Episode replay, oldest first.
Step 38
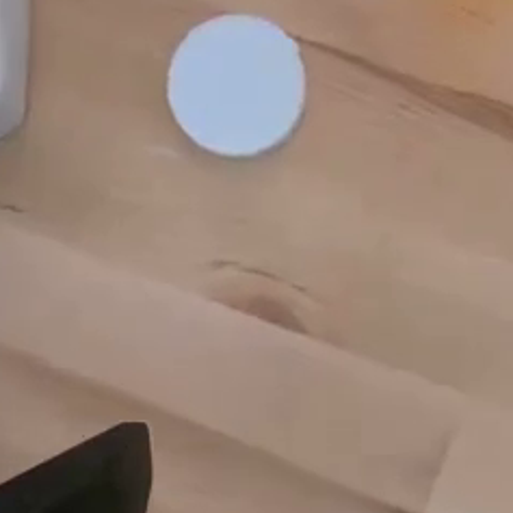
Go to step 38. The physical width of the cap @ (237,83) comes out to 4.6 cm.
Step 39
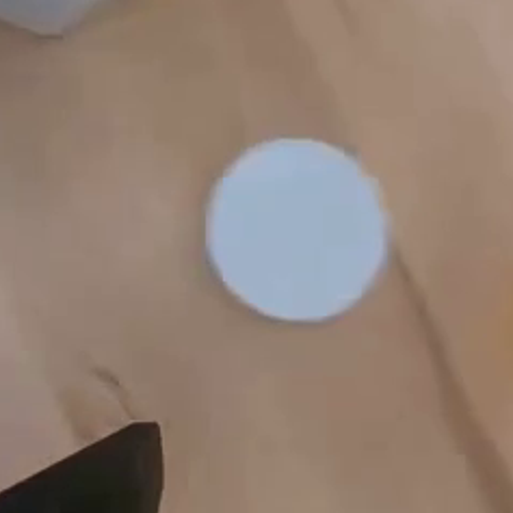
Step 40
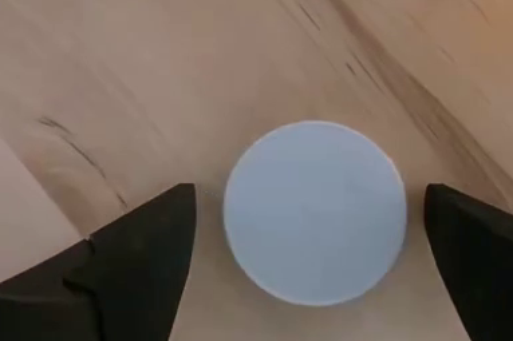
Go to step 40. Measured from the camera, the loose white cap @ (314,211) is 10.4 cm away.
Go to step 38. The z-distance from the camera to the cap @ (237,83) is 23.1 cm.
